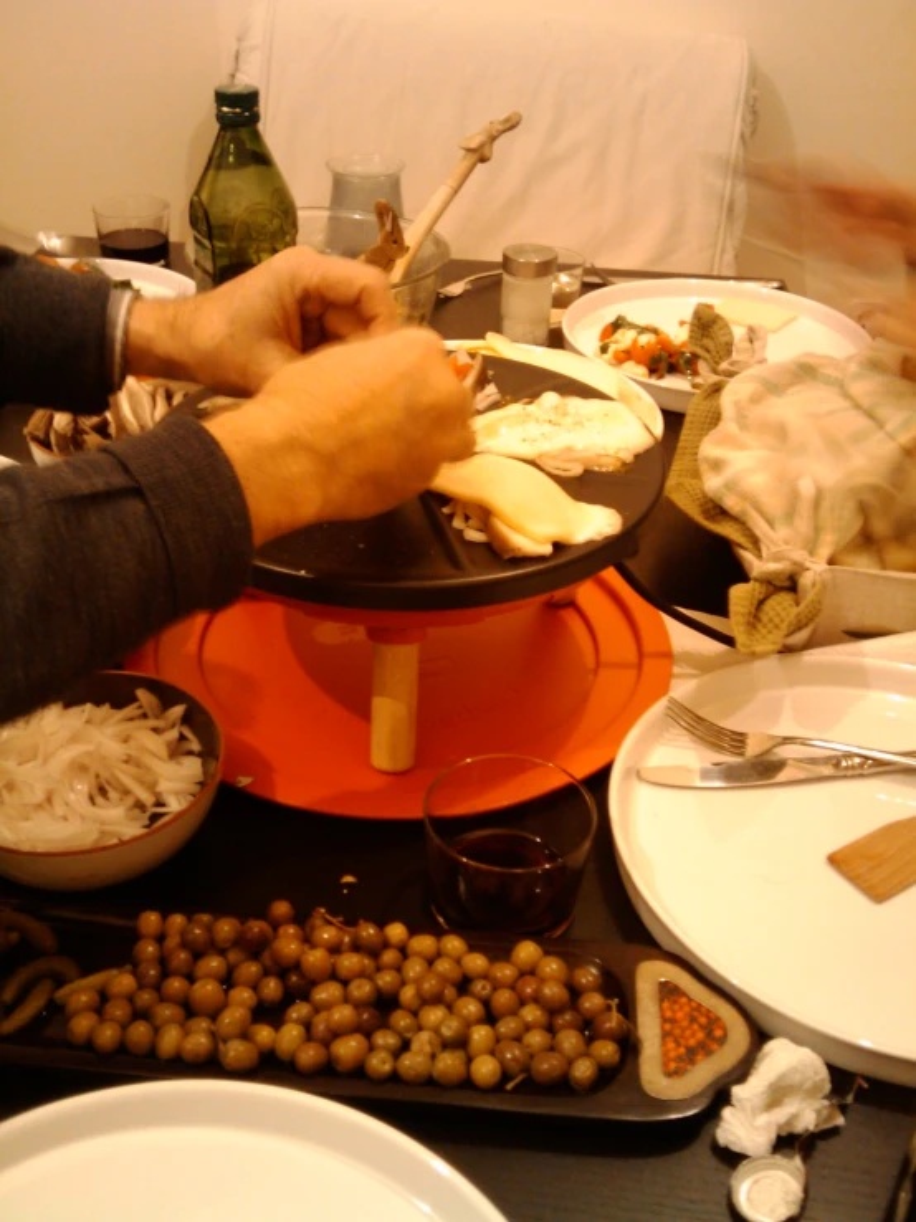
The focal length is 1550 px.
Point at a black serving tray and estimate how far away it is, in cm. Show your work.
Pixel: (440, 553)
Edges: (255, 586), (662, 477)
Span in pixels = sqrt((662 - 255)^2 + (586 - 477)^2) = 421 px
Real span ≈ 23.9 cm
Distance = focal length * real span / span in pixels = 1550 * 23.9 / 421 = 88.0 cm
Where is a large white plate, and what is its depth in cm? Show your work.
Pixel: (678, 310)
Edges: (566, 316), (867, 333)
Span in pixels = sqrt((867 - 566)^2 + (333 - 316)^2) = 301 px
Real span ≈ 28.4 cm
Distance = focal length * real span / span in pixels = 1550 * 28.4 / 301 = 146.2 cm
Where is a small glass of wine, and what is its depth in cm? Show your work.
Pixel: (506, 844)
Edges: (501, 933), (513, 754)
Span in pixels = sqrt((513 - 501)^2 + (933 - 754)^2) = 179 px
Real span ≈ 10.1 cm
Distance = focal length * real span / span in pixels = 1550 * 10.1 / 179 = 87.5 cm
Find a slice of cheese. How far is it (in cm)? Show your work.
Pixel: (524, 500)
Edges: (440, 468), (619, 533)
Span in pixels = sqrt((619 - 440)^2 + (533 - 468)^2) = 190 px
Real span ≈ 11.1 cm
Distance = focal length * real span / span in pixels = 1550 * 11.1 / 190 = 90.6 cm
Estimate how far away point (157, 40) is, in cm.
191.2
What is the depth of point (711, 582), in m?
1.122
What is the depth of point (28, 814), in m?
0.848
